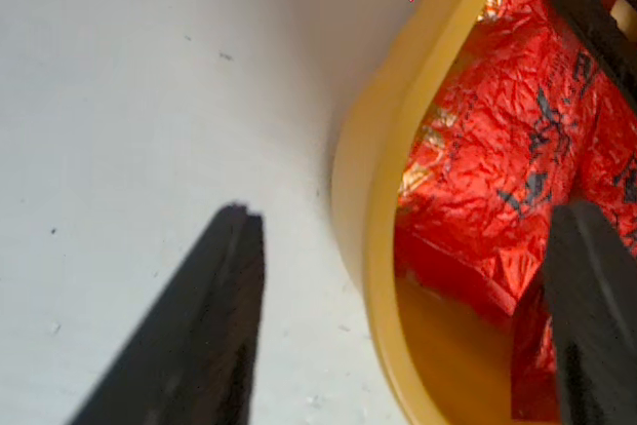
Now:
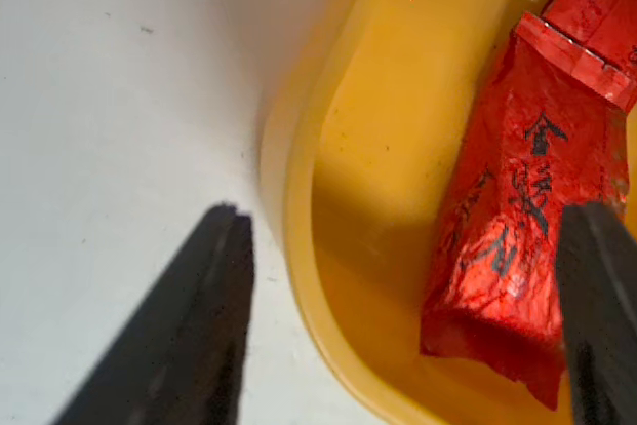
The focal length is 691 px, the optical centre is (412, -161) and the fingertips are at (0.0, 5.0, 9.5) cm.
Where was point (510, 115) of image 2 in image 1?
[597, 160]
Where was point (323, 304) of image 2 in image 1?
[406, 357]
